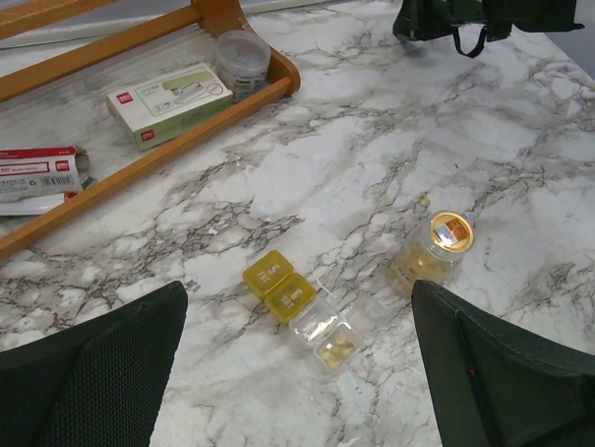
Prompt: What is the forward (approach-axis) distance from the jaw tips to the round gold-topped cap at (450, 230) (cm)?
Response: about 11.8 cm

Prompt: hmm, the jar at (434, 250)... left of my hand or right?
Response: right

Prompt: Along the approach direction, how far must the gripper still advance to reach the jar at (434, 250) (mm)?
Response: about 106 mm

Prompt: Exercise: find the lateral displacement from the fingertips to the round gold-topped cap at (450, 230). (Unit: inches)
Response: 4.4 in to the right

